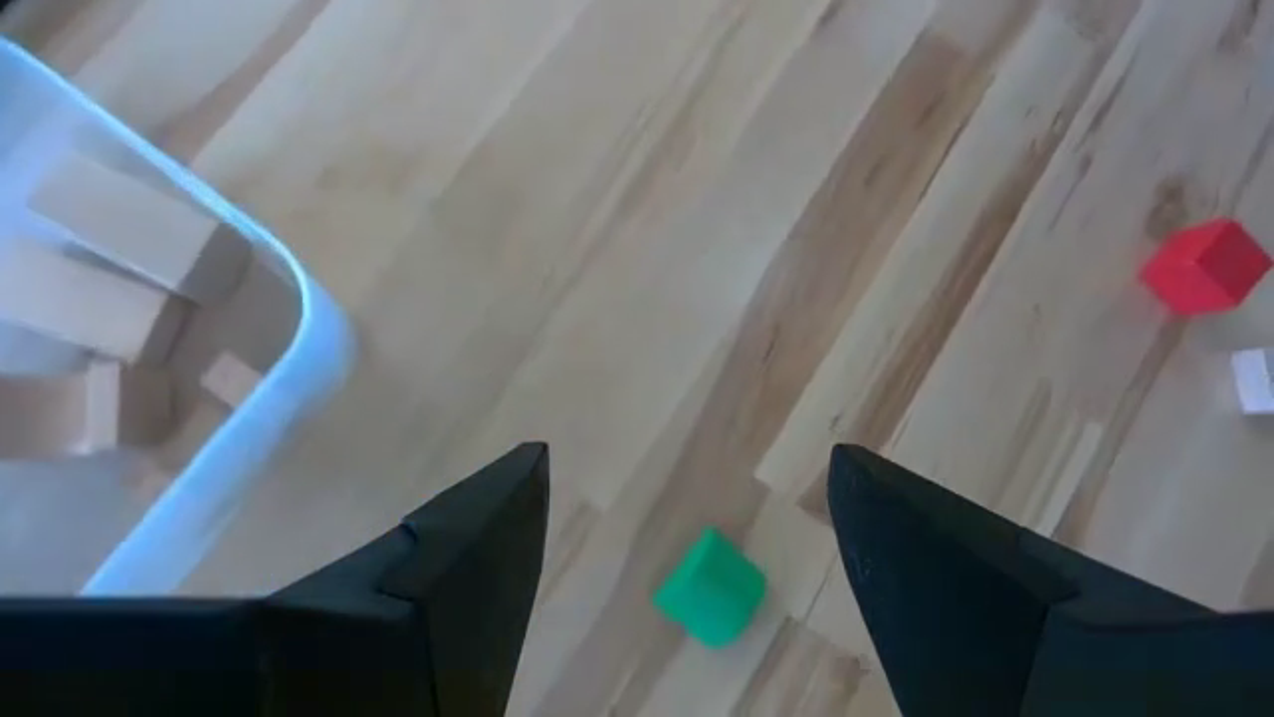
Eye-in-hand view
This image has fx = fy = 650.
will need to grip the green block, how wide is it 1.4 inches
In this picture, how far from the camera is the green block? 10.1 inches
